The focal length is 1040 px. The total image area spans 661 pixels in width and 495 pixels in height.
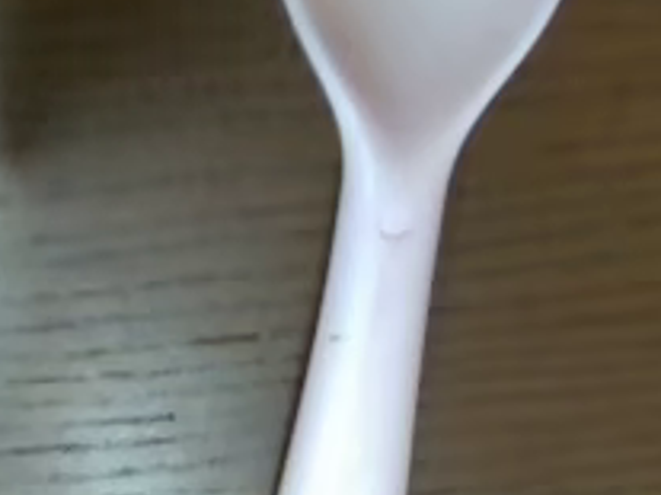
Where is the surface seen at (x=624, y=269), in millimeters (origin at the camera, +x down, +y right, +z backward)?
(3, 38, -140)

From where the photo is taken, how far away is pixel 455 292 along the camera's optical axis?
0.140 meters

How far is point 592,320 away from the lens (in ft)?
0.471

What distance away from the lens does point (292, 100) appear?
0.125 metres

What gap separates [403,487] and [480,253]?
0.124ft

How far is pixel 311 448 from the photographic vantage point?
14.5 centimetres

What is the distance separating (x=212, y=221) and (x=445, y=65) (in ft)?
0.118

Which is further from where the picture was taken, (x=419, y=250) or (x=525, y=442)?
(x=525, y=442)

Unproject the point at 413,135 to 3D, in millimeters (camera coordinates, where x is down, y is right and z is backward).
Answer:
(-13, 9, -119)

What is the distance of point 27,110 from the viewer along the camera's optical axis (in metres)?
0.123

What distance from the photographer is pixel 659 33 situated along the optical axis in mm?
126

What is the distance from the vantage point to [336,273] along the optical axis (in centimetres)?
13.4

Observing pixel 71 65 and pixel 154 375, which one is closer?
pixel 71 65

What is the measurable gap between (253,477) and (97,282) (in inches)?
1.52

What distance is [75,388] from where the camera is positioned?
5.56 inches

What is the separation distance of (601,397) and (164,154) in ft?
0.231

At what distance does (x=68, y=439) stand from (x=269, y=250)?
4.1cm

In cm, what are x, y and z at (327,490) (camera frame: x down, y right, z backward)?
(3.4, -0.1, -14.8)

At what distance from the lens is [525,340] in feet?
0.472
